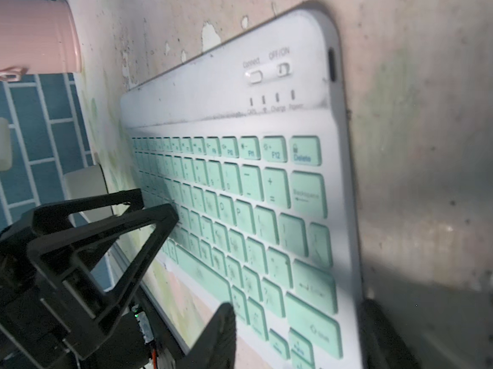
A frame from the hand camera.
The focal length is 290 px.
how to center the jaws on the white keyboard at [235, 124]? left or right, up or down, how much Left: 24 millimetres / up: 42 millimetres
